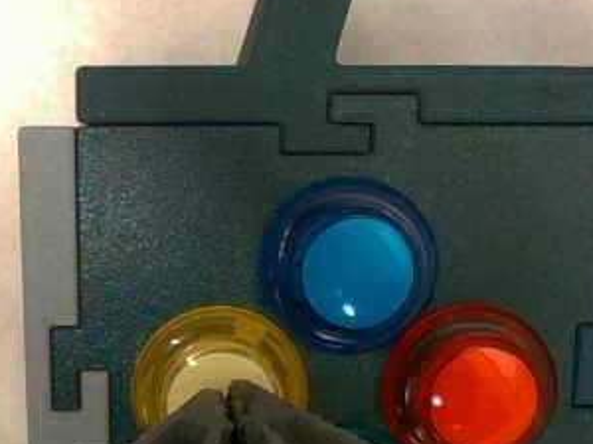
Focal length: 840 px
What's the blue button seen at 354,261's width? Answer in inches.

0.8 in

